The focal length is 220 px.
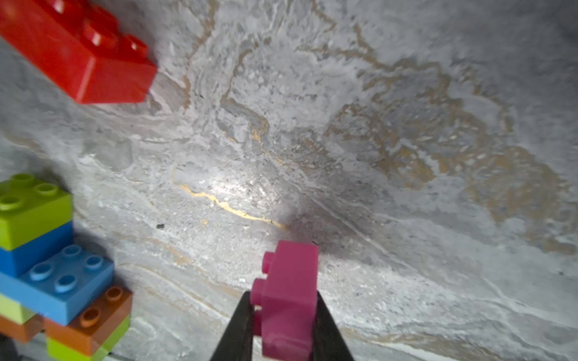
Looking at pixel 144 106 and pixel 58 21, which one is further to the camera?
pixel 144 106

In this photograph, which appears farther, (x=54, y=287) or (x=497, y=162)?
(x=54, y=287)

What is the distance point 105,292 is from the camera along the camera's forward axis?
0.140 meters

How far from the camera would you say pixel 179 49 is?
3.80 inches

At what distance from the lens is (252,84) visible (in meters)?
0.096

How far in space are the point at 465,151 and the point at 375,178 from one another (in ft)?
0.119

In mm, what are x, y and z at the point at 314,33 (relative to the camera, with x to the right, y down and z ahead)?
(10, -55, 87)

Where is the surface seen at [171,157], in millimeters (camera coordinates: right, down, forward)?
(-62, -11, 113)

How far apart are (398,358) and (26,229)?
0.726 feet

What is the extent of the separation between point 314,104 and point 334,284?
91 mm

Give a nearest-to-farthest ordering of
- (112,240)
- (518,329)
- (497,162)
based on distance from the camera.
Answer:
(497,162) < (518,329) < (112,240)

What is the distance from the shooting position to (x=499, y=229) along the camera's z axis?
10.0 cm

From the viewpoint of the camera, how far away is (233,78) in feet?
0.318

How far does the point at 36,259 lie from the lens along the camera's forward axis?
124 mm

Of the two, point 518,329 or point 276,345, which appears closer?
point 276,345

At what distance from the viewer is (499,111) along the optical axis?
0.283ft

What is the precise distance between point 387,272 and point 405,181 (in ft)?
0.155

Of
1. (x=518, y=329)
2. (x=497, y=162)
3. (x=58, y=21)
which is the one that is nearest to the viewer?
(x=58, y=21)

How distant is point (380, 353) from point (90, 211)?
0.647ft

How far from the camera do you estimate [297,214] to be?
113 millimetres

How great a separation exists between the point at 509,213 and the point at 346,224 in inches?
2.72

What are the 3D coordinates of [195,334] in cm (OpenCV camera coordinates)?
(-6.7, 10.3, 15.4)

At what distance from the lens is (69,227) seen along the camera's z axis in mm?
137
